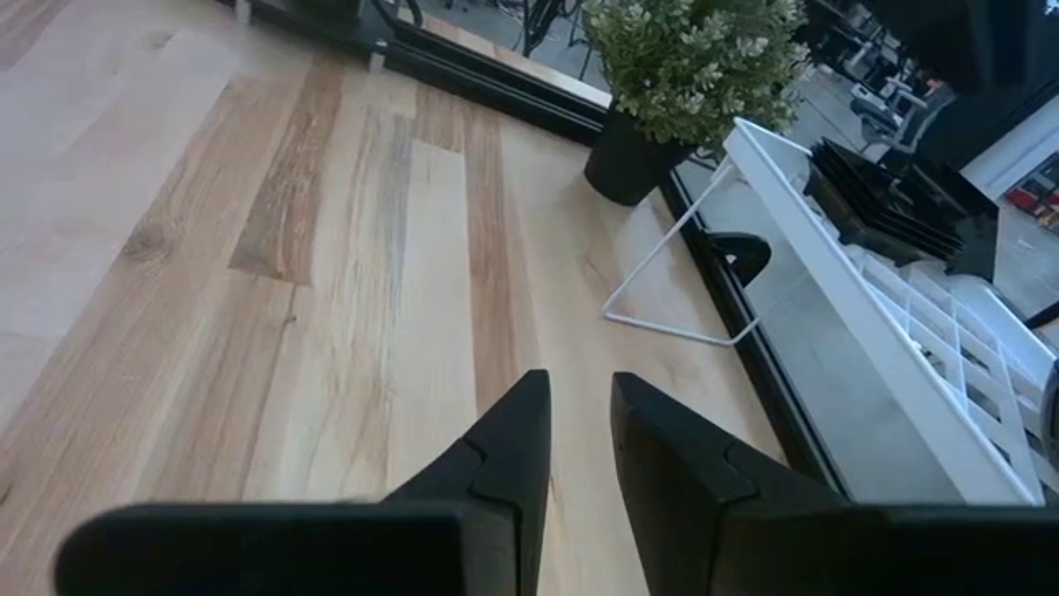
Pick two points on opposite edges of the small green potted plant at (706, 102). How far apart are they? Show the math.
Physical size ~ 13.4 cm
Opposite edges: (613, 102), (796, 102)
Size in the image = 796 - 613 = 183 px
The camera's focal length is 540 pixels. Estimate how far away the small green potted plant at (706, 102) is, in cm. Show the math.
Depth = focal length * physical size / size in the image = 540 * 13.4 / 183 = 39.5 cm
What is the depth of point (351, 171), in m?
0.354
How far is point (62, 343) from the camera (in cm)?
20.3
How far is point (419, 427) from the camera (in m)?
0.248
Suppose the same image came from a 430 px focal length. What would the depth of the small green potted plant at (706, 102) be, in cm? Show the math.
Depth = focal length * physical size / size in the image = 430 * 13.4 / 183 = 31.5 cm
